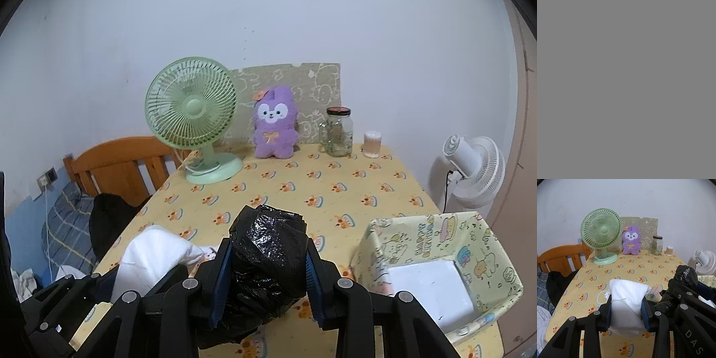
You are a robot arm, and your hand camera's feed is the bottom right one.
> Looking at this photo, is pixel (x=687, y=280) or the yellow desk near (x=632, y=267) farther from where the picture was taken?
The yellow desk near (x=632, y=267).
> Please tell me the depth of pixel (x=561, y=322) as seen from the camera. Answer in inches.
About 7.0 in.
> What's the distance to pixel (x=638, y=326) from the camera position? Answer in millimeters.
About 81 mm.
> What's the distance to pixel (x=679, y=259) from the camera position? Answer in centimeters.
About 55.5 cm.
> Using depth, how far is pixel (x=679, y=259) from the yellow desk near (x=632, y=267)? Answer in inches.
About 15.0 in.
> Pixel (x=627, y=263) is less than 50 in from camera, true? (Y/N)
Y.
